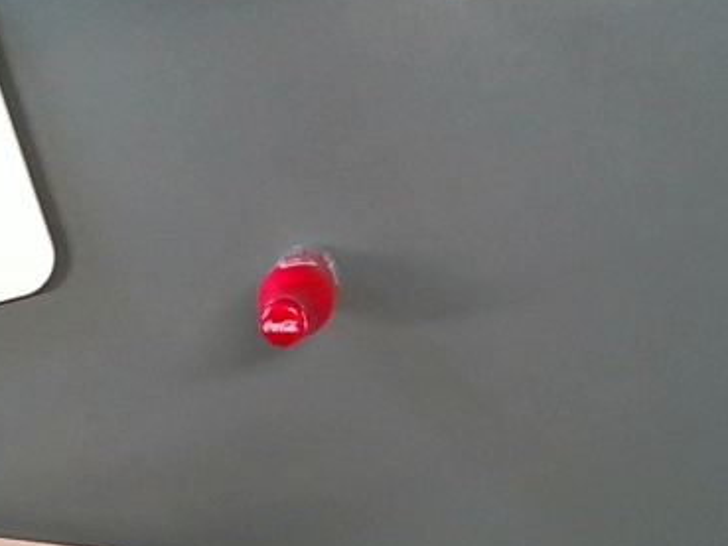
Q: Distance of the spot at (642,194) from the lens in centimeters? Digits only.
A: 60.4
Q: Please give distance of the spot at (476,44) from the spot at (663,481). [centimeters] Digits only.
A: 39.6
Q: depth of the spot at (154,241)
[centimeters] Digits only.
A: 60.3
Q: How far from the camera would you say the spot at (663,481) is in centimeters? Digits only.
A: 64.1
